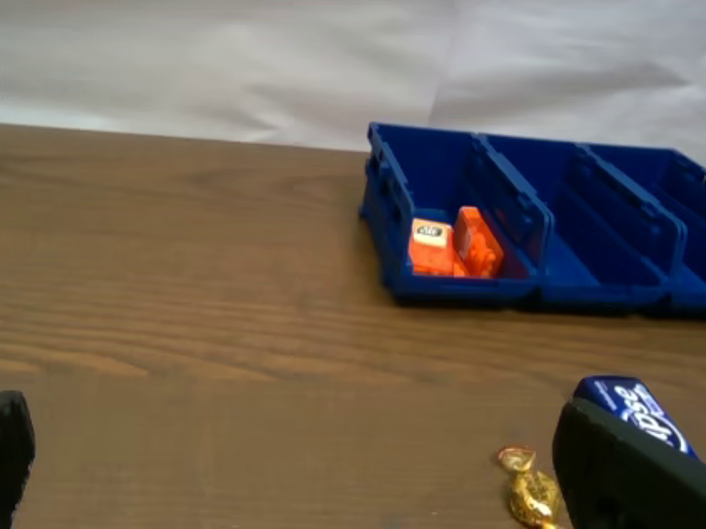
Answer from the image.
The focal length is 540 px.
- How far is the tray seen at column 670, row 246 in front of your fingers, counting only the direction they point? Use a full sentence.
- The axial distance from the jaws to the tray seen at column 670, row 246 is 28.1cm.
- Compute the lateral displacement of the tray seen at column 670, row 246 from the center of the fingertips. Use a full sentence.
- The side-to-side move that centers the gripper on the tray seen at column 670, row 246 is 25.7cm right.
- Tell me the along-axis distance from the gripper's tips to the blue pack seen at column 636, row 406. Use a full sentence.
- The remaining forward travel before the fingers are even with the blue pack seen at column 636, row 406 is 16.6cm.
